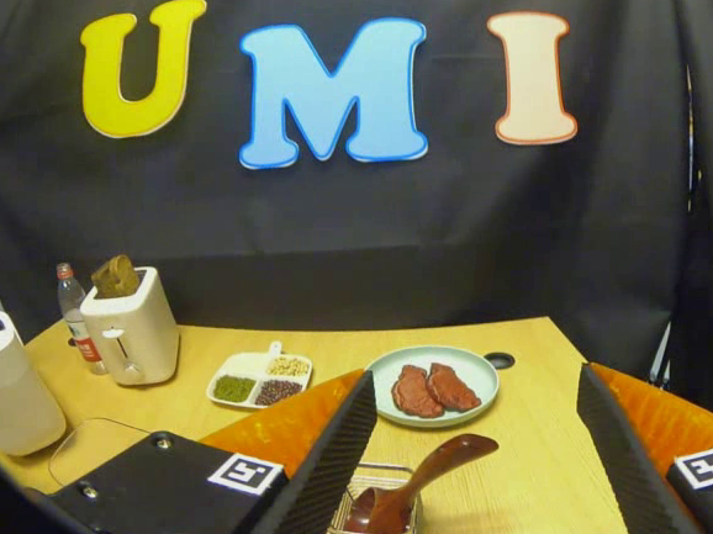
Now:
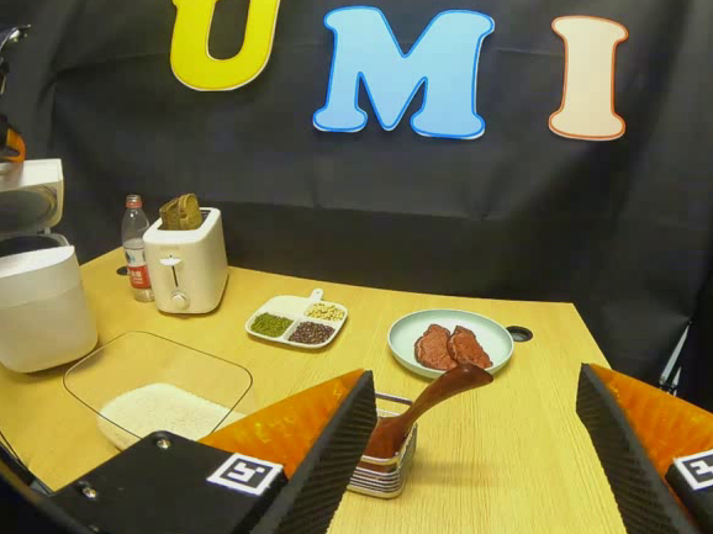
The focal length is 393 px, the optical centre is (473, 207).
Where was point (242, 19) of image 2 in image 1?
[153, 52]
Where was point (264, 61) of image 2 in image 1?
[181, 97]
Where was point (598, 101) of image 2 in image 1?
[546, 102]
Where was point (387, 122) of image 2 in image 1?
[321, 151]
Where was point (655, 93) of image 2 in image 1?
[603, 86]
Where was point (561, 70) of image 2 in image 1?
[503, 73]
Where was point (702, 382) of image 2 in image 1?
[697, 376]
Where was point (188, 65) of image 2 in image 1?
[101, 111]
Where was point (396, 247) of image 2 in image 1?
[351, 284]
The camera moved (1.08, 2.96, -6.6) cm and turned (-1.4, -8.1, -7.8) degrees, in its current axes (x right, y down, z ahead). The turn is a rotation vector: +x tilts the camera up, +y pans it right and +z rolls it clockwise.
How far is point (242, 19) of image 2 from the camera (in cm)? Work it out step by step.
Match in image 1: (153, 52)
Lens distortion: too large to triangulate
Estimated depth ≈ 70.2 cm
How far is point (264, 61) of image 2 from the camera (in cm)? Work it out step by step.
Match in image 1: (181, 97)
Lens distortion: too large to triangulate
Estimated depth ≈ 73.4 cm
